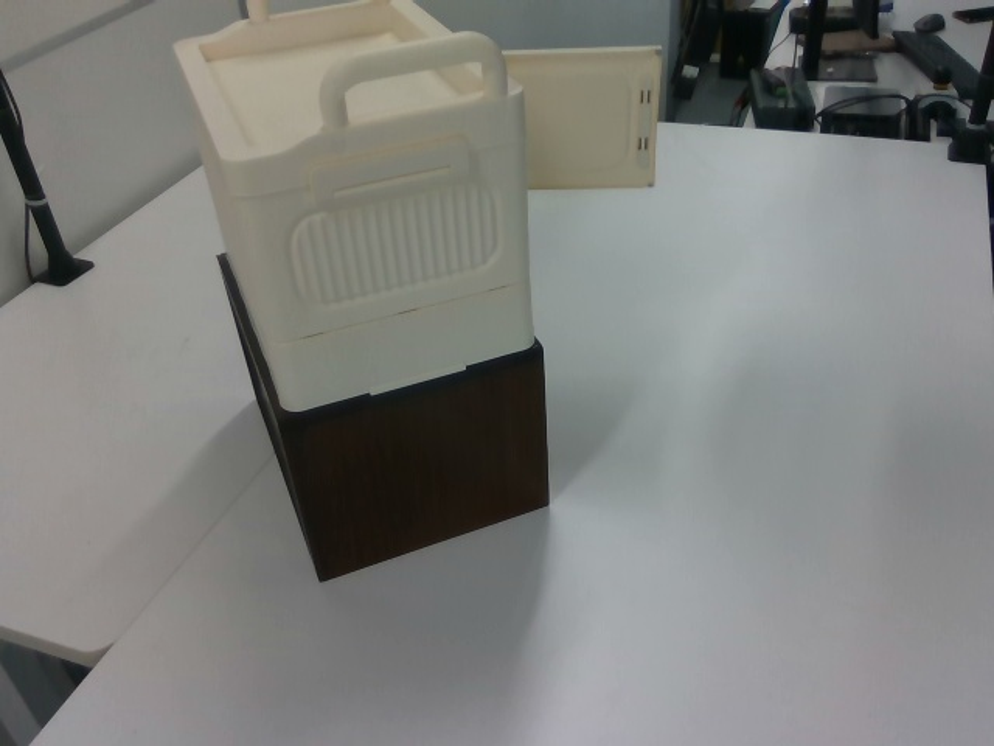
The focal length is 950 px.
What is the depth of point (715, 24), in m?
0.97
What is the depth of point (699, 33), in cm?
97.6
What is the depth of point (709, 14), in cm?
96.4
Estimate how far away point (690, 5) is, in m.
1.00
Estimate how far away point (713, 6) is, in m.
0.97
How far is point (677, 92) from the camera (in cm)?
103.1
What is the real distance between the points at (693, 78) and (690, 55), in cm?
3.5
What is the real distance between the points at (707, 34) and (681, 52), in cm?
10.5
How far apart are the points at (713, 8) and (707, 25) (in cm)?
1.7
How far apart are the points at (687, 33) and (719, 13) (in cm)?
5.1
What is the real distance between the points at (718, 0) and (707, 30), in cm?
3.3
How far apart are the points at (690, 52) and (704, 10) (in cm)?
4.3
